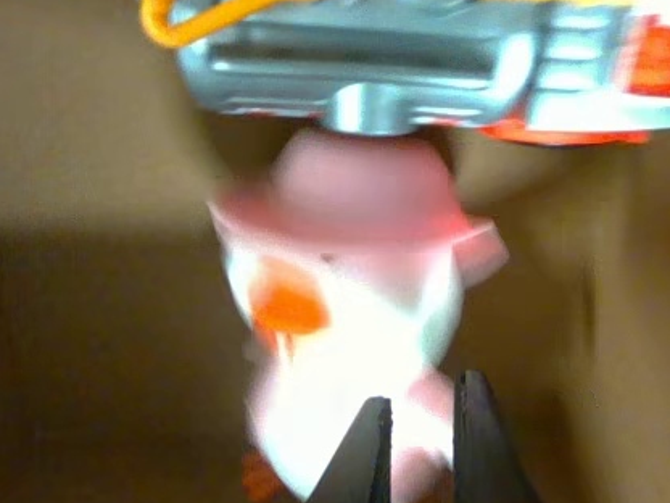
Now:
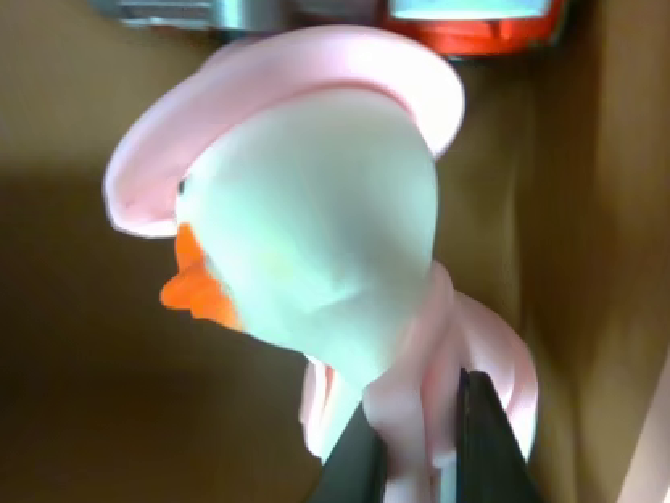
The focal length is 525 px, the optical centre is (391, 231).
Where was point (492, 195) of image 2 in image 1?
[570, 277]
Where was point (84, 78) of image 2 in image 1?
[159, 139]
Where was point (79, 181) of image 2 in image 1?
[143, 243]
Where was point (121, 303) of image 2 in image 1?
[172, 366]
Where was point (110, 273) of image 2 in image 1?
[164, 335]
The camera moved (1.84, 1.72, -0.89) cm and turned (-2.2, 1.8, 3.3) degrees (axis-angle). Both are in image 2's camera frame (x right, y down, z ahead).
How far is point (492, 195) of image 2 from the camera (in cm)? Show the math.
In image 1: (570, 277)
Lens distortion: small
Without the rotation = (570, 277) rotated by (2.2, -1.8, -3.3) degrees = (553, 247)
Shift in x = 553 - 492 = 61 px
Pixels from centre = 553 - 391 = 162 px
Depth = (focal length · move right - pixels from centre · move ahead) / shift = (525 · 1.84 - 162 · (-0.89)) / 61 = (966 - (-144.18)) / 61 = 1110.18 / 61 = 18.2 cm
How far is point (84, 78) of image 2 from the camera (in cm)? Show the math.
In image 1: (159, 139)
Lens distortion: small
Without the rotation = (159, 139) rotated by (2.2, -1.8, -3.3) degrees = (132, 131)
Shift in y = 131 - 78 = 53 px
Pixels from centre = 131 - 231 = -100 px
Depth = (focal length · move down - pixels from centre · move ahead) / shift = (525 · 1.72 - (-100) · (-0.89)) / 53 = (903 - 89) / 53 = 814 / 53 = 15.4 cm
